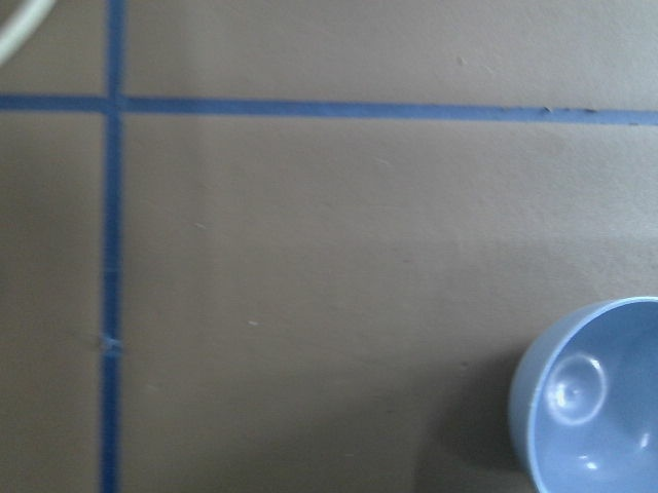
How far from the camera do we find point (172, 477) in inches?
10.41

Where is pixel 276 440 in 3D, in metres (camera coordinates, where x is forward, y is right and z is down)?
(0.275, -0.031, 0.110)

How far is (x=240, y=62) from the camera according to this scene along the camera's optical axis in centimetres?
27.5

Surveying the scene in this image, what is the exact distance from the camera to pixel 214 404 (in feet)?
0.884

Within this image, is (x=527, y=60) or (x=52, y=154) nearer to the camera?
(x=52, y=154)

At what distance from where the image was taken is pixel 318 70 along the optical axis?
0.927ft

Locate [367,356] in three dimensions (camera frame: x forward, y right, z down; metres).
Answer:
(0.285, 0.023, 0.064)

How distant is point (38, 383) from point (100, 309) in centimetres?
5.0

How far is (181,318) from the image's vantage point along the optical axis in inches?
10.51

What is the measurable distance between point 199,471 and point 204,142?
0.608 ft

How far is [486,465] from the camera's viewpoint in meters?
0.297

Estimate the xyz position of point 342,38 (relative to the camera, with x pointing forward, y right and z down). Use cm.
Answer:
(28.5, 0.8, -12.6)

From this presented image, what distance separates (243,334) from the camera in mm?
273

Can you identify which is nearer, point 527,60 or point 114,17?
point 114,17

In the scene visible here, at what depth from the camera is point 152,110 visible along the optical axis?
10.49 inches

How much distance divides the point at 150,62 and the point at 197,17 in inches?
1.46

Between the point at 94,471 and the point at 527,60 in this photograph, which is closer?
the point at 94,471

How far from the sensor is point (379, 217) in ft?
0.944

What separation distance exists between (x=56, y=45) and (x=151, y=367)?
18.3 centimetres

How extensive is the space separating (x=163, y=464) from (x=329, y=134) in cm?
21.0

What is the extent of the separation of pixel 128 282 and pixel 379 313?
5.68 inches
